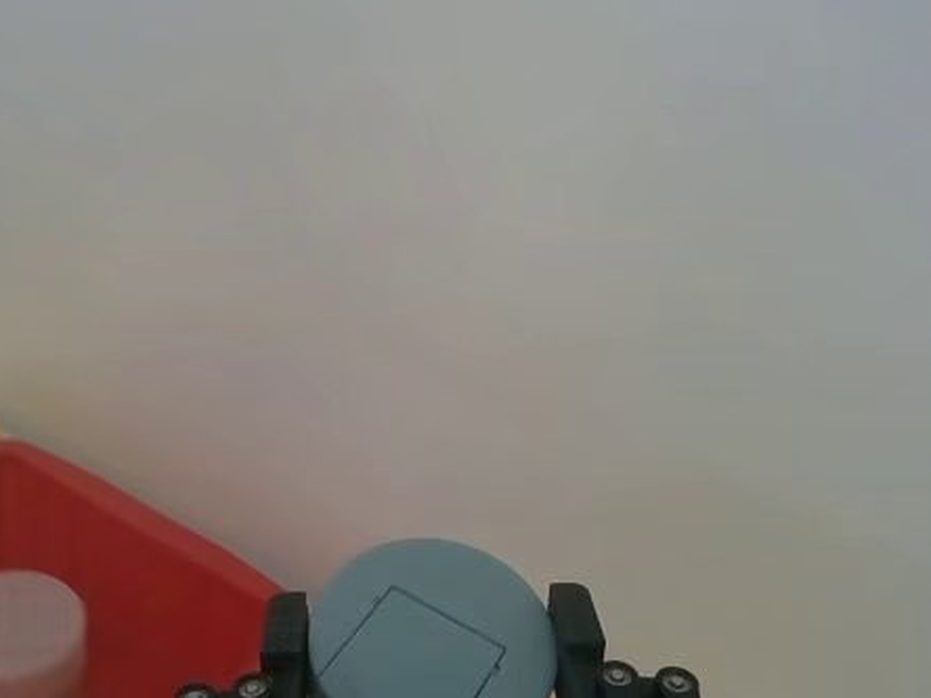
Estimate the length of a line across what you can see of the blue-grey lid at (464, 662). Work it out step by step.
Real size ~ 4.6 cm
Opposite edges: (312, 675), (554, 656)
Apparent size = sqrt((554 - 312)**2 + (675 - 656)**2) = 243 px
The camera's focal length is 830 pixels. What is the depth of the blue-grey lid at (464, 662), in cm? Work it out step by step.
Depth = focal length * real size / apparent size = 830 * 4.6 / 243 = 15.7 cm
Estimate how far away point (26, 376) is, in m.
0.481
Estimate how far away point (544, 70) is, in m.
0.299
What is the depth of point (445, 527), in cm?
39.9
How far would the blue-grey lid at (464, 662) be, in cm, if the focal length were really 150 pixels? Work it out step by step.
Depth = focal length * real size / apparent size = 150 * 4.6 / 243 = 2.8 cm
